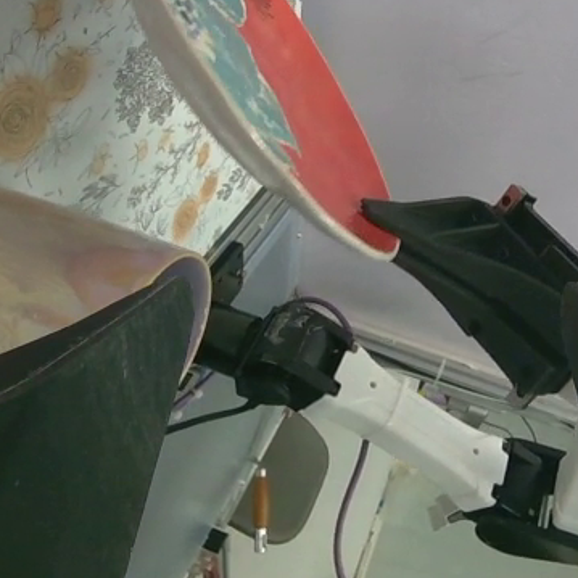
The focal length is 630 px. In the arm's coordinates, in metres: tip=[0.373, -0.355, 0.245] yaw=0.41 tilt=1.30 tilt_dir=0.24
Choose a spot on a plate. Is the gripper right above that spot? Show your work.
Plate: at (226, 34)
Spot straight below the gripper: left of the image
Error right in the image ≈ 0.127 m
Error up in the image ≈ -0.063 m
Image right, in the arm's axes = (cos(yaw), sin(yaw)) = (cos(0.41), sin(0.41)) = (0.917, 0.399)
Image up, in the arm's axes = (-sin(yaw), cos(yaw)) = (-0.399, 0.917)
Move = error right × image right + error up × image up = 0.127 × (0.917, 0.399) + (-0.063) × (-0.399, 0.917) = (0.142, -0.007) m
New position = tip + move = (0.373, -0.355) + (0.142, -0.007) = (0.515, -0.362) m
Length of the move = √(0.142² + (-0.007)²) = 0.142 m
Lined up (within 0.02 m)? 0.142 ≥ 0.02, so no
